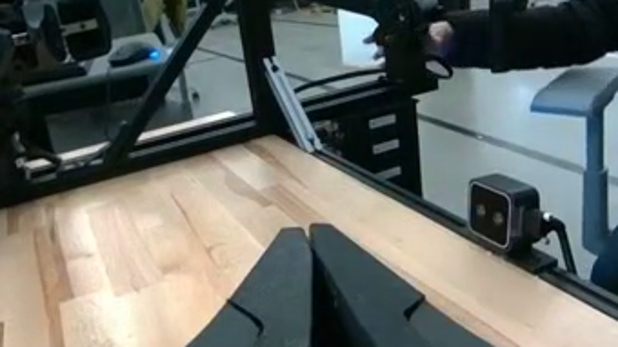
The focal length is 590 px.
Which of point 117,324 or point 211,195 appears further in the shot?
point 211,195

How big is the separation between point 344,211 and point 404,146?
0.38 m

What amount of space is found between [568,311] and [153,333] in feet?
0.90

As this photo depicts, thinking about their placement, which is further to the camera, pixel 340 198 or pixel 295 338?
pixel 340 198

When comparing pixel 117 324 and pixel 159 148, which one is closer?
pixel 117 324

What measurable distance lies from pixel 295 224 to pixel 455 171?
7.801 feet

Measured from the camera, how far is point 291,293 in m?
0.08

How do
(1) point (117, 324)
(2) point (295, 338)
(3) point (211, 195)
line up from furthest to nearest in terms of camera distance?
(3) point (211, 195)
(1) point (117, 324)
(2) point (295, 338)

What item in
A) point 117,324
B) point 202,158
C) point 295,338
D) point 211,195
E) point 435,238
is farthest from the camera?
point 202,158

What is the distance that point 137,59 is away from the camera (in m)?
1.19

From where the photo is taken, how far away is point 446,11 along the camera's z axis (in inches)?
34.06

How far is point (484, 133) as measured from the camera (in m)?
3.24

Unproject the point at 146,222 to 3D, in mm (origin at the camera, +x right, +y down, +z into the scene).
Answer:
(-170, 51, 601)

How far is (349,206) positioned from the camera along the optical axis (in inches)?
22.87

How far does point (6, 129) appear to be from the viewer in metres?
0.67

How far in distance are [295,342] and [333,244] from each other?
0.03 metres

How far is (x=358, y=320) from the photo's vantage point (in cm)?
7.1

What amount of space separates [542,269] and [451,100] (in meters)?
3.52

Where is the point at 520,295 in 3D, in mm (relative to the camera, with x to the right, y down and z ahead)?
(139, 80, 411)

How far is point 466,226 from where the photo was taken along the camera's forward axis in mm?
504

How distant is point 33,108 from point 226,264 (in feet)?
2.61

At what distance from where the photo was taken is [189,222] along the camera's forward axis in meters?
0.59

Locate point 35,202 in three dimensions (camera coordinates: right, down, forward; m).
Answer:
(-0.335, 0.036, 0.690)
